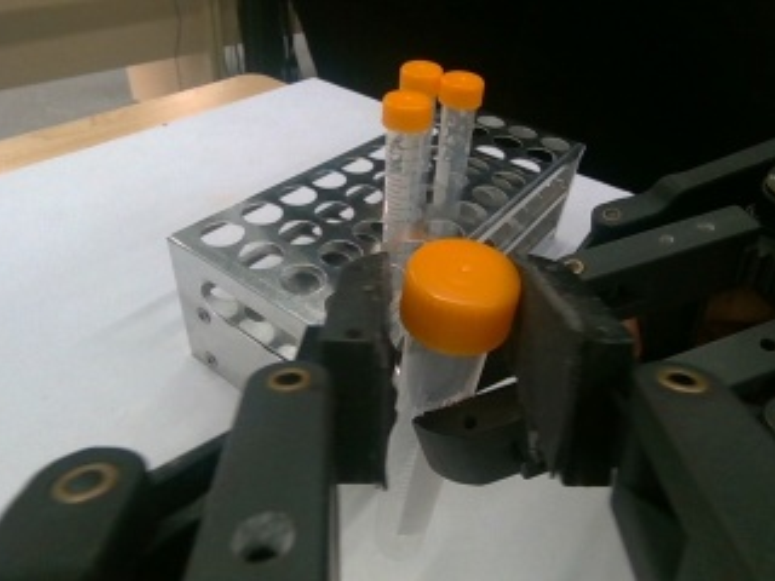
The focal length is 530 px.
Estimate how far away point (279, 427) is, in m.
0.062
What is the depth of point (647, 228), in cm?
13.8
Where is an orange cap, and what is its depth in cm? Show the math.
Location: (463, 286)
Opposite edges: (405, 286), (514, 308)
Size in the image = √((514 - 405)² + (308 - 286)²) = 111 px
True size ≈ 2.1 cm
Distance from the camera = focal length · true size / size in the image = 530 · 2.1 / 111 = 10.0 cm
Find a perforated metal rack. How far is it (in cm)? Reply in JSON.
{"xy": [260, 257], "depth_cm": 21.8}
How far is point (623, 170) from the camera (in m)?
1.019
